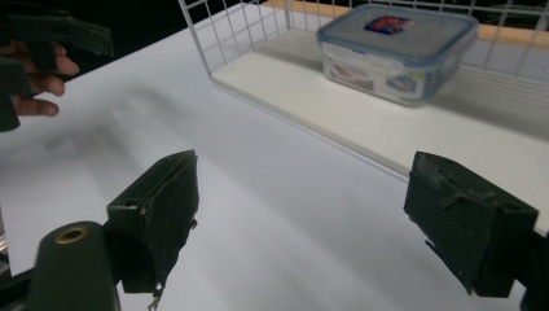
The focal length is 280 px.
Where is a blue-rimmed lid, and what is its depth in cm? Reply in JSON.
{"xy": [404, 34], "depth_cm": 24.9}
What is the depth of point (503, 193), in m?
0.068
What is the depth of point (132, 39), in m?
0.569
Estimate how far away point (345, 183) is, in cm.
22.5
